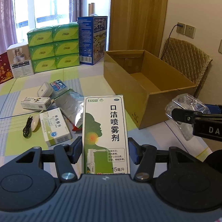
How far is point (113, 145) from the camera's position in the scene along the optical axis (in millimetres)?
139

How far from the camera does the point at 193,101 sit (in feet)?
0.639

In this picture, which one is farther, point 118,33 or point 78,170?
point 118,33

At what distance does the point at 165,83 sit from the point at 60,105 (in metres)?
0.421

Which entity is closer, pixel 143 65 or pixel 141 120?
pixel 141 120

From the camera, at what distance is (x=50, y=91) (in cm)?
42.4

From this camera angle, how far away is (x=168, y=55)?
84.5 centimetres

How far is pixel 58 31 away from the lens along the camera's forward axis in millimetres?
491

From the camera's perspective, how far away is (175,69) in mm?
419

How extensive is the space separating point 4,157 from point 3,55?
52.2 cm

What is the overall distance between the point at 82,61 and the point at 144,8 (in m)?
0.612

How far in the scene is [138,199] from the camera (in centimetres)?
4.5

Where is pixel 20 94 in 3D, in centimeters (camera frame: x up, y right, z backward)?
(7.1, -40.0, -45.7)

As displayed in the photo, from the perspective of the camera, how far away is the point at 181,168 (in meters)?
0.062

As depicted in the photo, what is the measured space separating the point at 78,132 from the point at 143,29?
2.861 ft

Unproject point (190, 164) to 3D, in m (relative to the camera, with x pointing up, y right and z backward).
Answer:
(-0.034, 0.050, -0.064)
